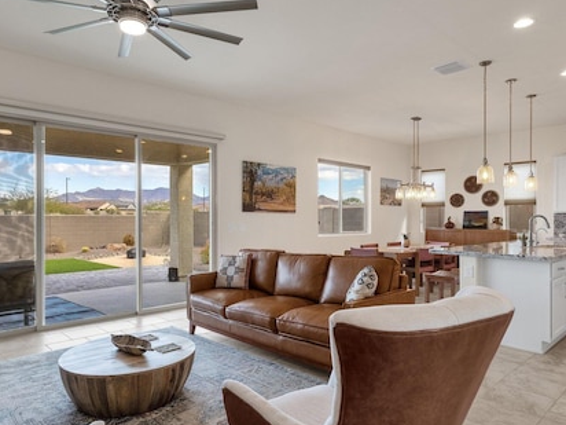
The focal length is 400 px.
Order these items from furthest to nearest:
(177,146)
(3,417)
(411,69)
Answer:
1. (177,146)
2. (411,69)
3. (3,417)

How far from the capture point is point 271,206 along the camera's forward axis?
6.77m

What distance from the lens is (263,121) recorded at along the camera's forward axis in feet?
22.0

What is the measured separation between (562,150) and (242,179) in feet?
19.9

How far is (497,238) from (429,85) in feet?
13.2

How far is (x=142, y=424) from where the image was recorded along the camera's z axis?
7.95ft

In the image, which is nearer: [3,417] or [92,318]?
[3,417]

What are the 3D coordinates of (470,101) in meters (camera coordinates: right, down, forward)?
(2.84, -1.69, 6.19)

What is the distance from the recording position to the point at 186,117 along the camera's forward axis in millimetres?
5712

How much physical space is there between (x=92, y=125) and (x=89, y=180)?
68cm

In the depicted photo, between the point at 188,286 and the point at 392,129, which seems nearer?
the point at 188,286

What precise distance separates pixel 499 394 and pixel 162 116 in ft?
16.0

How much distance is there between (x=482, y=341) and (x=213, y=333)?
3.61 m

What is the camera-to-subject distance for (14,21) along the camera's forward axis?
3.60 metres

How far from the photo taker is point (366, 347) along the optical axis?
40.3 inches

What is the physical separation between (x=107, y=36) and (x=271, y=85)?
87.0 inches

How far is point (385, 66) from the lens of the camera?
188 inches

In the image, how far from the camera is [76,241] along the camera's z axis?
15.9ft

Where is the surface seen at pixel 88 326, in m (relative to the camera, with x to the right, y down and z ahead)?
(-2.31, 1.35, 4.66)

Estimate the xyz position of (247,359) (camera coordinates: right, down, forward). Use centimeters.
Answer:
(-32, 131, 354)

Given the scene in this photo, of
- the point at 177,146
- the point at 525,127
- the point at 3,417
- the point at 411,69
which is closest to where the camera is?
the point at 3,417

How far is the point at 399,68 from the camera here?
15.8 feet
